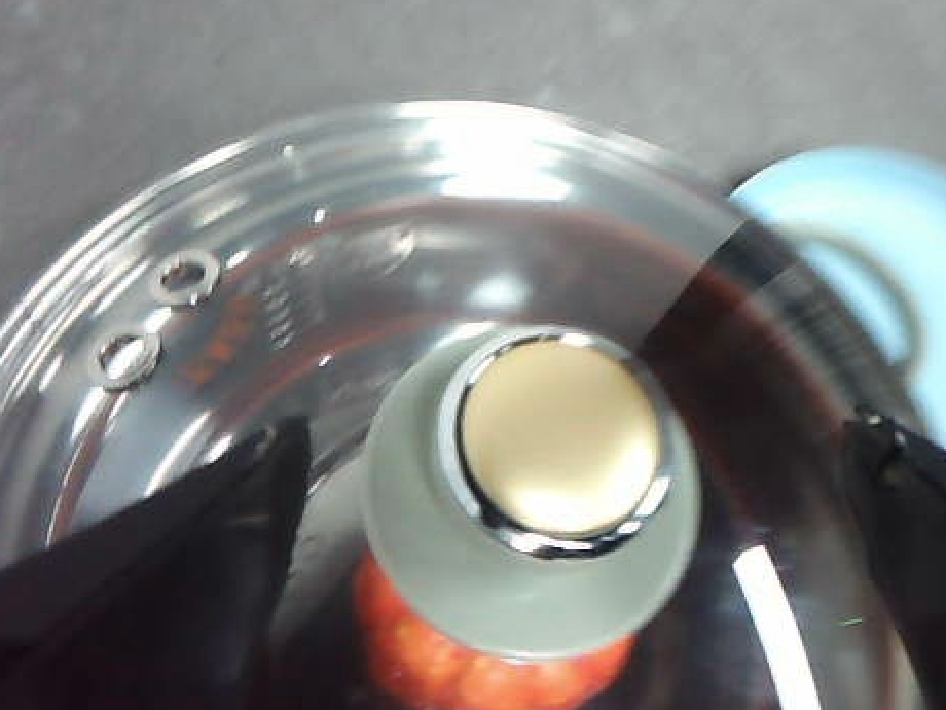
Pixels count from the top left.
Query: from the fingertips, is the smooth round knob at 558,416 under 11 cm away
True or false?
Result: true
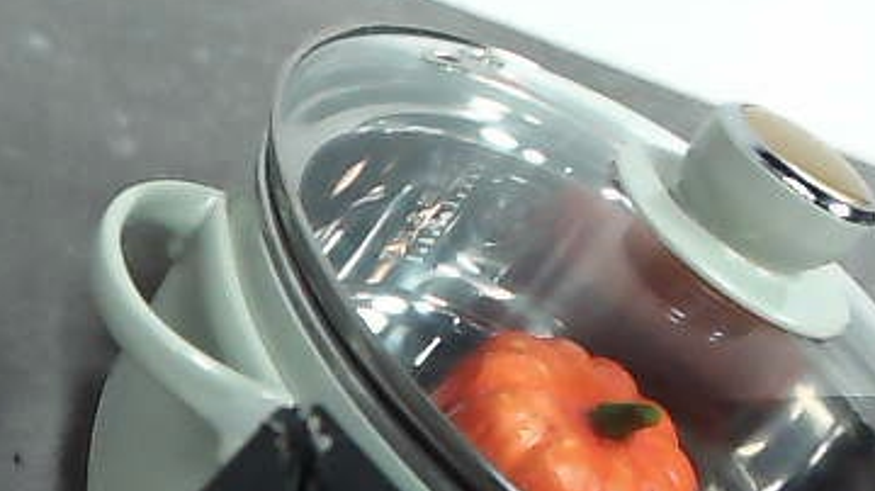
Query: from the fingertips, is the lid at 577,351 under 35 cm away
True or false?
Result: true
